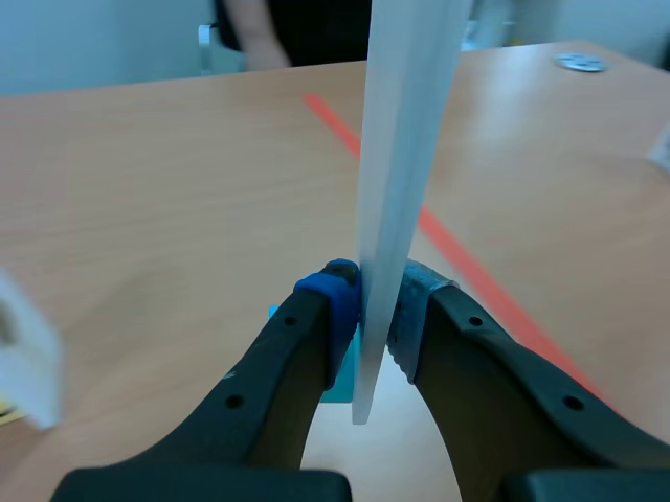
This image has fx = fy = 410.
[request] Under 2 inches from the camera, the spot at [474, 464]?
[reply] No
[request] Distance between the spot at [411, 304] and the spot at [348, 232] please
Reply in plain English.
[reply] Estimated: 8.3 inches.
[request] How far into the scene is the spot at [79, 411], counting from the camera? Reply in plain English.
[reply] Around 8.1 inches.
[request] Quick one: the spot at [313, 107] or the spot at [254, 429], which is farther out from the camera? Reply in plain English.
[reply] The spot at [313, 107], by depth.
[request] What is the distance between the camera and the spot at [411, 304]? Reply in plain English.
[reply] Approximately 4.1 inches.
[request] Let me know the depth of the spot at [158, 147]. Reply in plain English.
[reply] Close to 14.9 inches.
